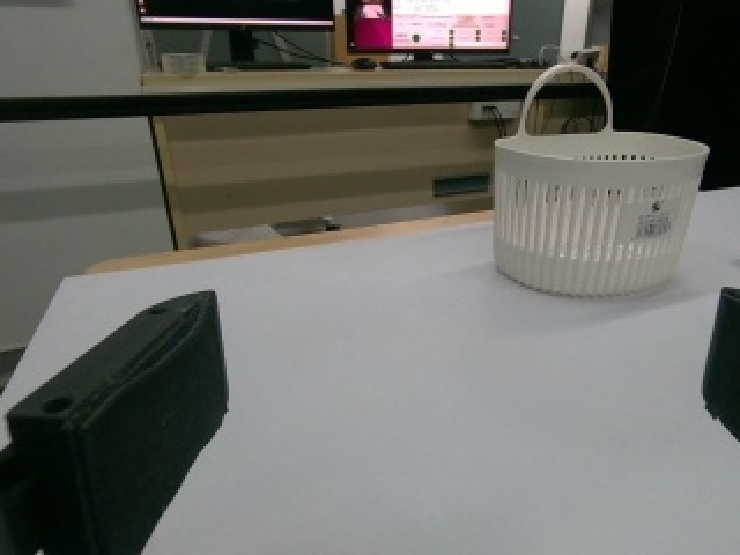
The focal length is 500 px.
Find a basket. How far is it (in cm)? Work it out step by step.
Pixel: (595, 190)
Endpoints: (495, 160), (689, 214)
Size in the image = sqrt((689 - 495)^2 + (214 - 160)^2) = 201 px
Physical size ≈ 14.3 cm
Depth = focal length * physical size / size in the image = 500 * 14.3 / 201 = 35.6 cm
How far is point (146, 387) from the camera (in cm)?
6.6
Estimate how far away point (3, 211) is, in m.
1.175
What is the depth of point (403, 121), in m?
1.536
